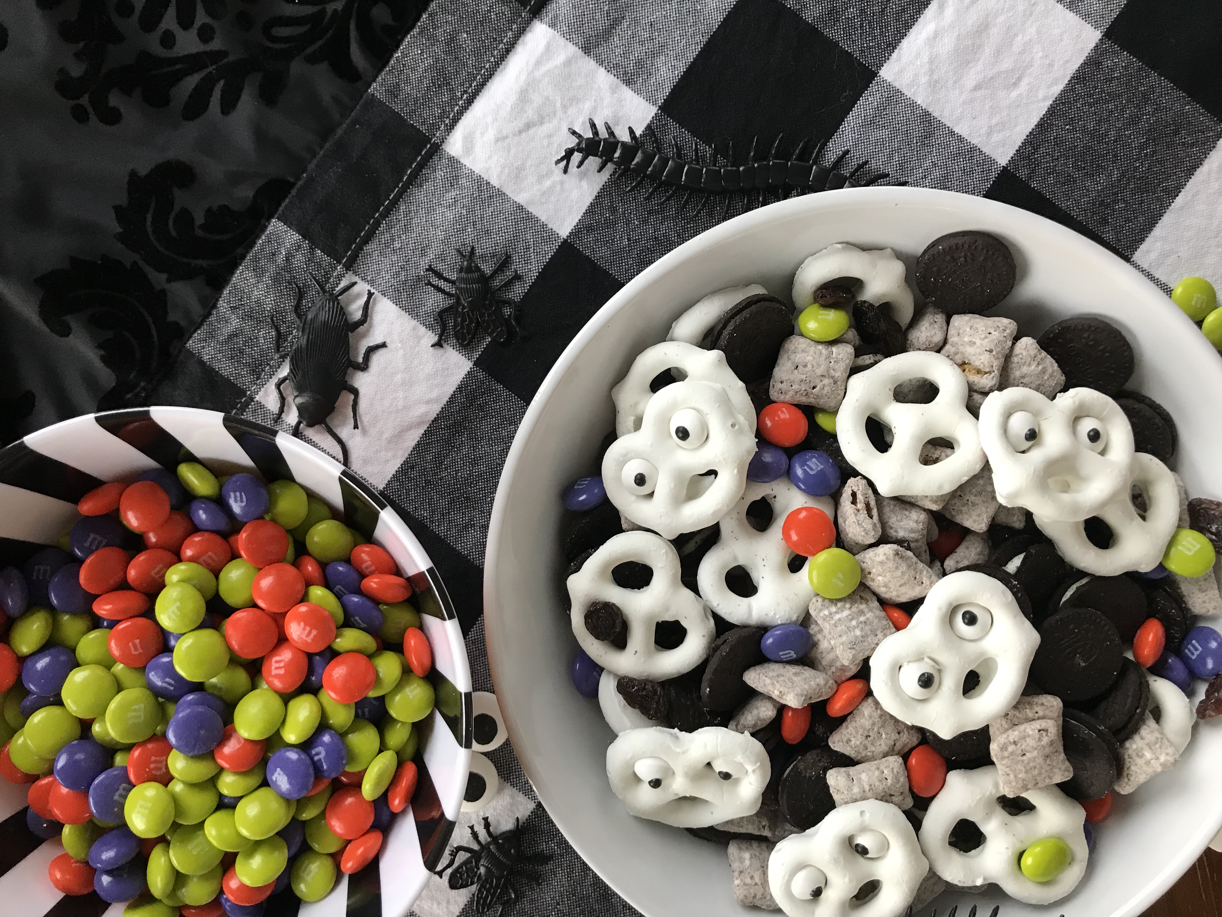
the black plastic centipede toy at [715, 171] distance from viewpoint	339 mm
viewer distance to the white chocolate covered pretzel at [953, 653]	289 mm
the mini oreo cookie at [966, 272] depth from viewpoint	300 mm
